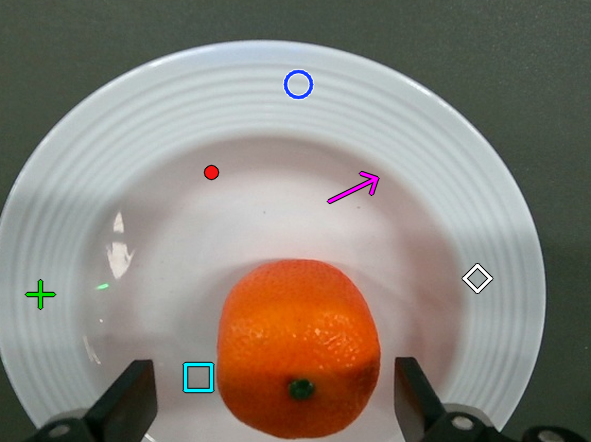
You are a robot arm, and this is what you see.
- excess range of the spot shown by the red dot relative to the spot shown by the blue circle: 2 centimeters
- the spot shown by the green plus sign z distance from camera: 16 centimeters
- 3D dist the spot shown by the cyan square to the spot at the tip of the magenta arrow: 12 centimeters
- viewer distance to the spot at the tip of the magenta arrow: 16 centimeters
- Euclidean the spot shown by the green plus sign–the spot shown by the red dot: 8 centimeters
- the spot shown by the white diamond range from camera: 16 centimeters
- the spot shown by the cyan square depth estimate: 19 centimeters
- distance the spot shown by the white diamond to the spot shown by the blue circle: 10 centimeters
